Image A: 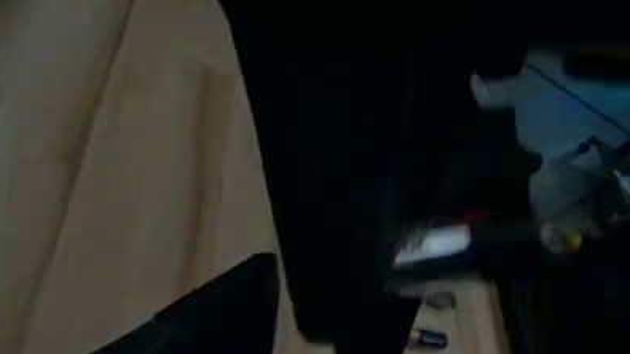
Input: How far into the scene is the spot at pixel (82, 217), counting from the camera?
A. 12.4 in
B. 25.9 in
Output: A
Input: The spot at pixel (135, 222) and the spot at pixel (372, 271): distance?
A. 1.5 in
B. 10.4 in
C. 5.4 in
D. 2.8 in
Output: B
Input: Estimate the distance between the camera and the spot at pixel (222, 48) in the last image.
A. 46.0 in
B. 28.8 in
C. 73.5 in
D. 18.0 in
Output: D
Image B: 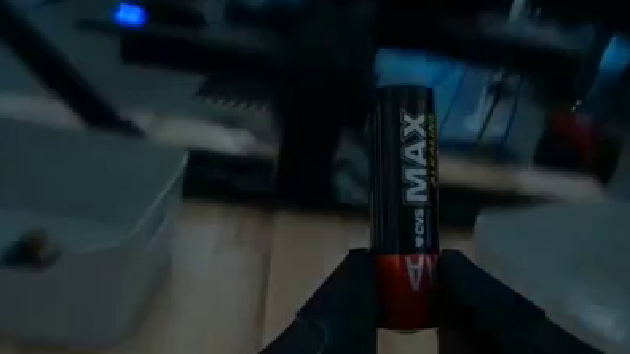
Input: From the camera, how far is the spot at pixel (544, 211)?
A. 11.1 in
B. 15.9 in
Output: B
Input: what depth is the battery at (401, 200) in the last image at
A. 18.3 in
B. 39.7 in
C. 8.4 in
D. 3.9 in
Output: D
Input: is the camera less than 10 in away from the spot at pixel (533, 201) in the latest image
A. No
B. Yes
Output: A
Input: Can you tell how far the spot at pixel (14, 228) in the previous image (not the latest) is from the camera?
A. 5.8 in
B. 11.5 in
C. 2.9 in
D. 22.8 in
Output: B
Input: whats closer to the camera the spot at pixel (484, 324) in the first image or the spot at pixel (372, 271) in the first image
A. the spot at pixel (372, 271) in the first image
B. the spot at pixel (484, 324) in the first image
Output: A
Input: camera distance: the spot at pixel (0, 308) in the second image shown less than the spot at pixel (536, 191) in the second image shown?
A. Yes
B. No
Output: A
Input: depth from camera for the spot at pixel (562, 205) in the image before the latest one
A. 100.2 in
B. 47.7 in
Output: A
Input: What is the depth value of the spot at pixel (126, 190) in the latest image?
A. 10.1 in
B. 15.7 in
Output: B
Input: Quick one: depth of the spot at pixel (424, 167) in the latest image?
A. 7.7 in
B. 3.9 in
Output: B
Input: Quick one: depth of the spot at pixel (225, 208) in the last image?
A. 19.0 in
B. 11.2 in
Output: A
